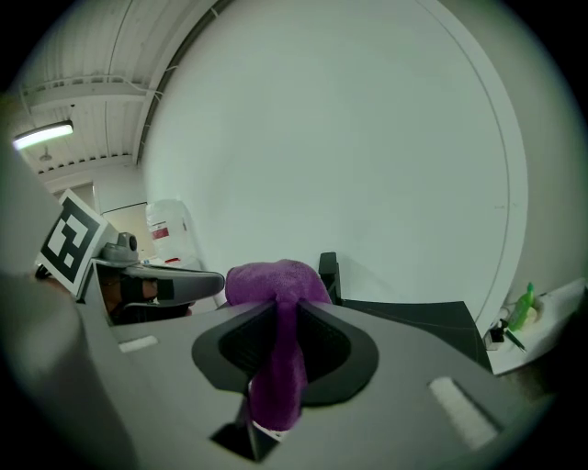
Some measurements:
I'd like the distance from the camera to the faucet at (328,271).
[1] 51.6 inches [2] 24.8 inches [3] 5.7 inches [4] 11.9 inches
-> [4] 11.9 inches
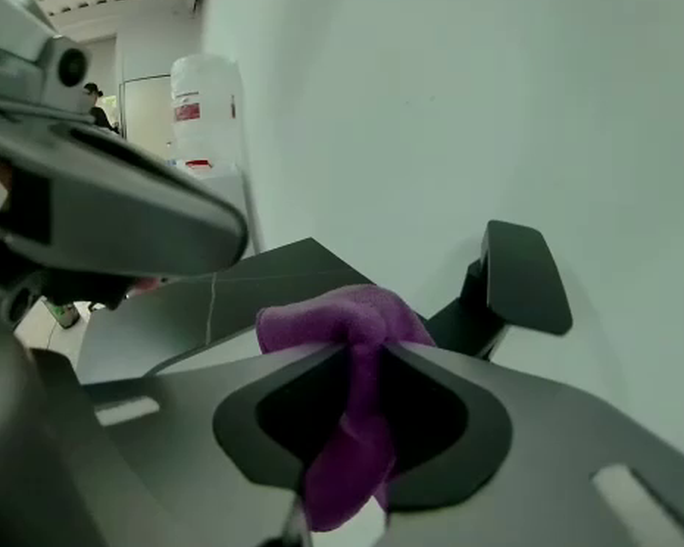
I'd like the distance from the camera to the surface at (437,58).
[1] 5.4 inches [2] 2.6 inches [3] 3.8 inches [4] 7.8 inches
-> [1] 5.4 inches
